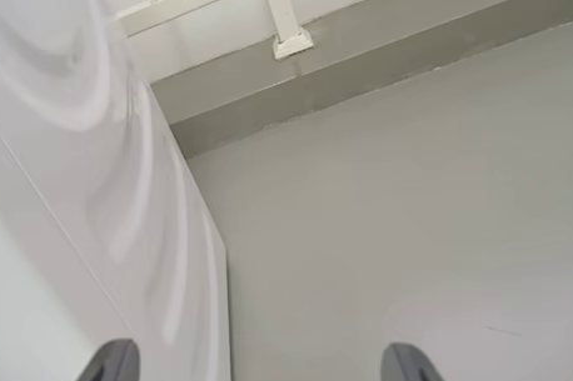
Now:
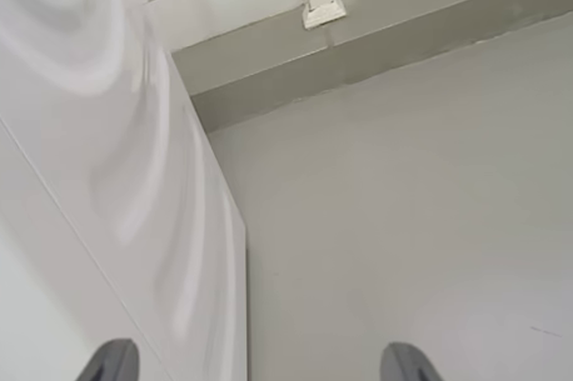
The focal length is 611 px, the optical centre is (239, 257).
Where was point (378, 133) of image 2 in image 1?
[347, 154]
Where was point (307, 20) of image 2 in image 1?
[277, 51]
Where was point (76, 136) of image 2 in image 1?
[73, 167]
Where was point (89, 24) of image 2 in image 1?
[80, 67]
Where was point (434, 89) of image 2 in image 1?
[397, 112]
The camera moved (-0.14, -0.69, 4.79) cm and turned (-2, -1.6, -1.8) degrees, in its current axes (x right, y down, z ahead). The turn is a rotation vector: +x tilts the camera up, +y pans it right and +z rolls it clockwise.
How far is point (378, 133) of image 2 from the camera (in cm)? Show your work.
Match in image 1: (347, 154)
Lens distortion: small
With the camera's turn undone = (347, 154) rotated by (2, 1.6, 1.8) degrees = (369, 135)
Shift in x = 369 - 378 = -9 px, too small to triangulate
Depth by eye ≈ 78.3 cm
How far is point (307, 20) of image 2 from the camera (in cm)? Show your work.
Match in image 1: (277, 51)
Lens distortion: small
With the camera's turn undone = (277, 51) rotated by (2, 1.6, 1.8) degrees = (302, 28)
Shift in y = 28 - 20 = 8 px, too small to triangulate
Depth by eye ≈ 90.4 cm
